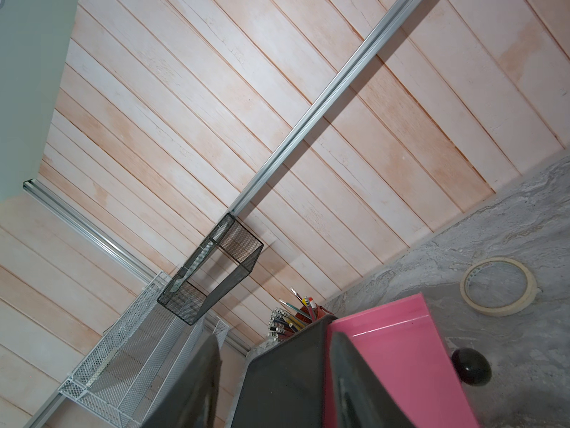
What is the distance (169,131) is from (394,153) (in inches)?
22.58

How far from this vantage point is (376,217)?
0.608 m

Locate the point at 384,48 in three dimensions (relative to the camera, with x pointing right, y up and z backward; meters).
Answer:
(0.186, 0.289, -0.448)

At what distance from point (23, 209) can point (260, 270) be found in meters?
0.802

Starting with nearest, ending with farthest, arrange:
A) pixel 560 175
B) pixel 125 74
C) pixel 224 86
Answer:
1. pixel 560 175
2. pixel 224 86
3. pixel 125 74

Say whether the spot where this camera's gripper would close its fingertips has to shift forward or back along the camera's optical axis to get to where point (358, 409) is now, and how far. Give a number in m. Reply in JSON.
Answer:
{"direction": "back", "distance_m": 0.032}

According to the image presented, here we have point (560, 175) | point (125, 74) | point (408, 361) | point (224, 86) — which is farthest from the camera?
point (125, 74)

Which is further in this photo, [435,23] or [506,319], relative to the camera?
[435,23]

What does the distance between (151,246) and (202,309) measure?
29.4 centimetres

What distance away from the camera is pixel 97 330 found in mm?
706

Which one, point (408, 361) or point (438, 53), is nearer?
point (408, 361)

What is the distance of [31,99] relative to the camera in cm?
61.1

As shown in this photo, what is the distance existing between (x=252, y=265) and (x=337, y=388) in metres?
0.524

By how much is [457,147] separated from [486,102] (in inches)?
3.21

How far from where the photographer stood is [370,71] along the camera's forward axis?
471 mm

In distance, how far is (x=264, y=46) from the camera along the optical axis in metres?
0.497

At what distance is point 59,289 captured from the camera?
0.702 meters

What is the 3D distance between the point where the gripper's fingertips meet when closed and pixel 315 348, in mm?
279

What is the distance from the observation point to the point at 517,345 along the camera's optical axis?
0.324 metres

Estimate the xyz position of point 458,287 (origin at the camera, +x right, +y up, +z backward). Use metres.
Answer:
(0.309, -0.122, -0.437)

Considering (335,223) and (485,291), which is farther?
(335,223)

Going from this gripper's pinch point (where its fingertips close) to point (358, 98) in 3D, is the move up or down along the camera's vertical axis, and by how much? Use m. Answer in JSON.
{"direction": "up", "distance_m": 0.273}

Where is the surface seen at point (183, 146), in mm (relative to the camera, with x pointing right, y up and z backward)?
(-282, 175, -651)

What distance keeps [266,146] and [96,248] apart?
2.351 feet

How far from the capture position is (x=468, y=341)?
37.2cm

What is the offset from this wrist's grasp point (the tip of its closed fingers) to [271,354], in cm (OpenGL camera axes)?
(-2.1, -17.4, -31.4)

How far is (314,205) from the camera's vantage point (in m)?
0.639
